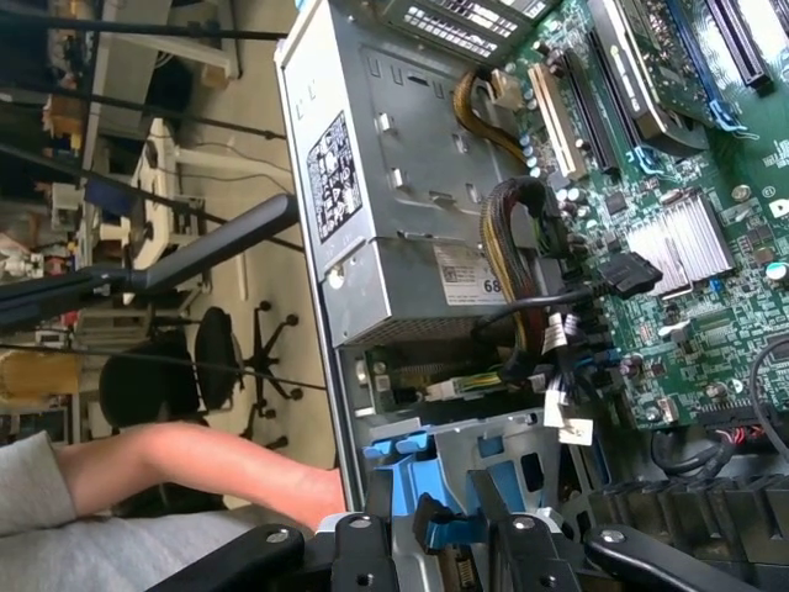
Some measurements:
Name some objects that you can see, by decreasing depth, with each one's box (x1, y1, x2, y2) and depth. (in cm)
- white desk: [81, 0, 239, 169]; 379.1 cm
- black office chair: [100, 302, 303, 439]; 280.5 cm
- white desk: [121, 118, 196, 305]; 221.7 cm
- silver power supply: [276, 0, 524, 347]; 27.6 cm
- black cable bundle: [481, 176, 549, 382]; 27.3 cm
- silver heat sink: [628, 195, 734, 296]; 26.0 cm
- green motherboard: [507, 0, 789, 429]; 25.6 cm
- black cable bundle: [651, 430, 736, 481]; 24.6 cm

